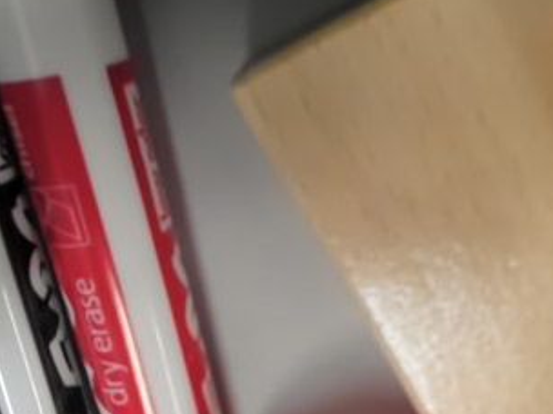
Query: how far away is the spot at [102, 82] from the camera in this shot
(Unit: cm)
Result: 12.6cm or so.
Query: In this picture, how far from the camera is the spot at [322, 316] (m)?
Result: Maybe 0.150m.
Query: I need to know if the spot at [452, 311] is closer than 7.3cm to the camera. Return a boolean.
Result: false
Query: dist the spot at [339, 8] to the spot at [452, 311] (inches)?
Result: Around 1.9in, point to point.
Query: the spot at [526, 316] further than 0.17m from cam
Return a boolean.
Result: false
